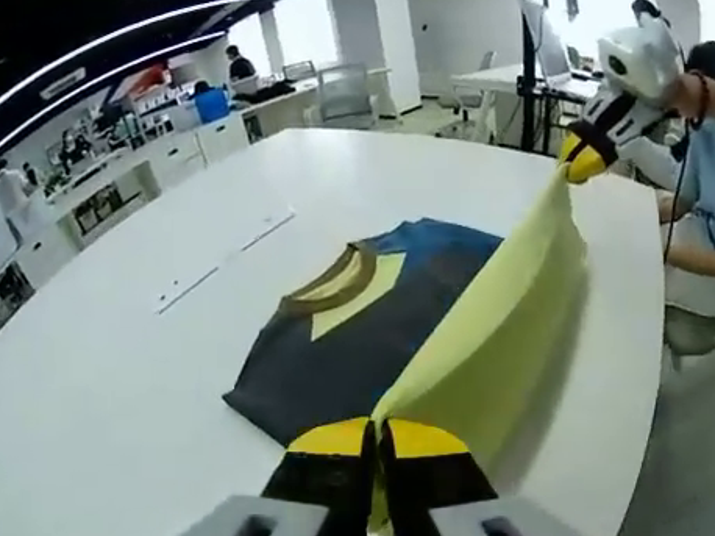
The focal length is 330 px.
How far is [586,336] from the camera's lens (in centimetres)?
26.3

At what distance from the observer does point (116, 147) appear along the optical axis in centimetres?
407.6

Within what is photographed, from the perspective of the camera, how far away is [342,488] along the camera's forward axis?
0.230 feet

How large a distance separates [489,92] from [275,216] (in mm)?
2221

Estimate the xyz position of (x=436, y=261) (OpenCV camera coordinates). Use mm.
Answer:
(94, -8, 389)

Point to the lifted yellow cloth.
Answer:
(501, 350)

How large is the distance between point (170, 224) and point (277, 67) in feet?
20.345

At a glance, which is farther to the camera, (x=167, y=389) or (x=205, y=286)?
(x=205, y=286)

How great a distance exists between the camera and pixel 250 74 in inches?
154.58

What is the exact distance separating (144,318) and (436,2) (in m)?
5.428

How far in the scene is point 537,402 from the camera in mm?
228

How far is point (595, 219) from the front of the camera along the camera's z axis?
16.03 inches

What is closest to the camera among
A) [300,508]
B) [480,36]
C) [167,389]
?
[300,508]

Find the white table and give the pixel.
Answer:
[94,414]

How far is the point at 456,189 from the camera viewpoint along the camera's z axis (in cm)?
53.9

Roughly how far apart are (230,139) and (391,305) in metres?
2.362

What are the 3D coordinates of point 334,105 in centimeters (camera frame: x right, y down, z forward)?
(-21.4, -144.4, 269.1)

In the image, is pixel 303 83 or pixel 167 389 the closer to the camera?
pixel 167 389

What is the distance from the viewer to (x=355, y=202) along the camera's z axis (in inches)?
22.10
